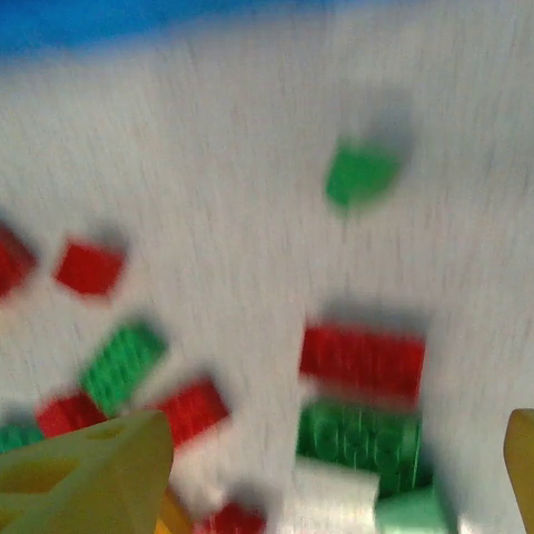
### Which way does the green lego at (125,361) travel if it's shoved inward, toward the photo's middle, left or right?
right

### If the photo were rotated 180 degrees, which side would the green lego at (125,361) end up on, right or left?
right

